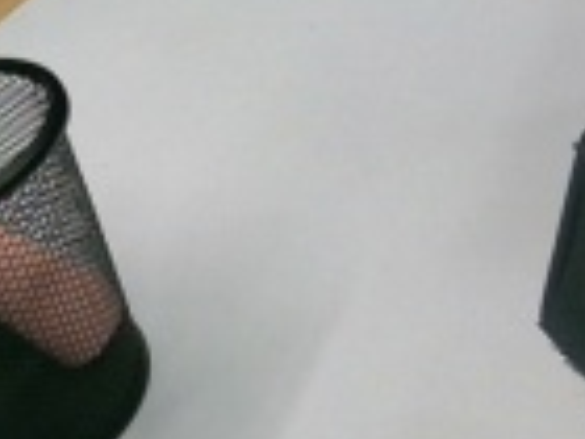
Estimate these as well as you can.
State how much farther from the camera point x=541, y=219 is than point x=64, y=223. Answer in mm. Roughly is fine.
=> 81mm
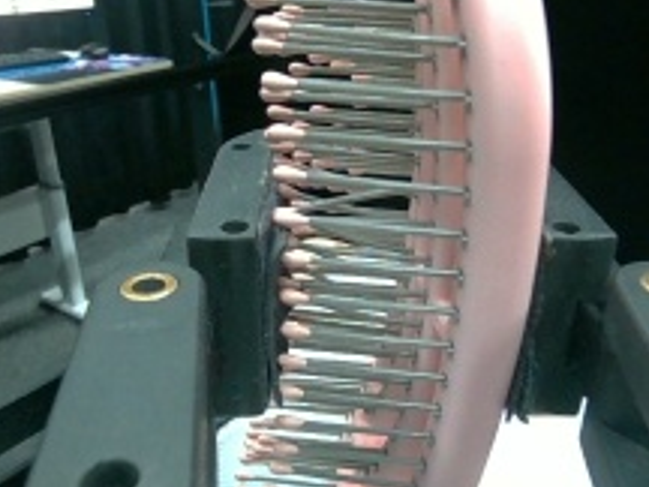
State how much farther from the camera point x=118, y=58 is than point x=500, y=241. Answer in mm. Roughly is fine.
=> 1449mm
